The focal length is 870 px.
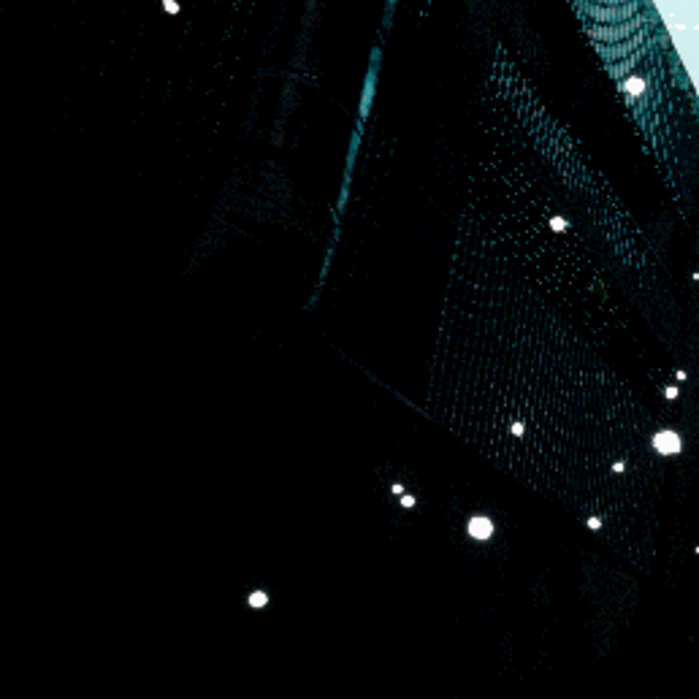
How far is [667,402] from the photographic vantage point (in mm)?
15534

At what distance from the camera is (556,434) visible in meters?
12.3

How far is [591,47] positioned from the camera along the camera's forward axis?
14.9 m

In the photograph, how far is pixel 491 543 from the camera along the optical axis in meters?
10.7

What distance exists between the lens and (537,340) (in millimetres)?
12272
